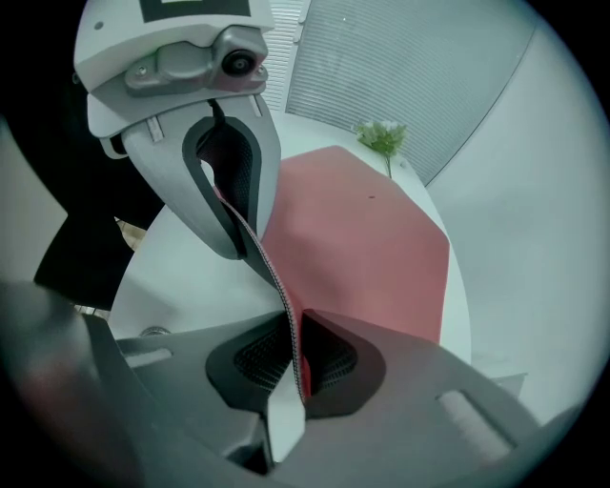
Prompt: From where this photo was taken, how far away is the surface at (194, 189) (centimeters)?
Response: 6.4 cm

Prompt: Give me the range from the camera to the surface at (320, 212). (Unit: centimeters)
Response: 21.1 cm

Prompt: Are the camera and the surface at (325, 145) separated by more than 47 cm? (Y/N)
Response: N

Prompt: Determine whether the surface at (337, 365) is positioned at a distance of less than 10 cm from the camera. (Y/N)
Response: Y

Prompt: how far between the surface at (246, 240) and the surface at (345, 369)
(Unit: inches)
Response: 3.7 in

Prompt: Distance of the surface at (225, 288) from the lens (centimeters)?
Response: 13.5 cm

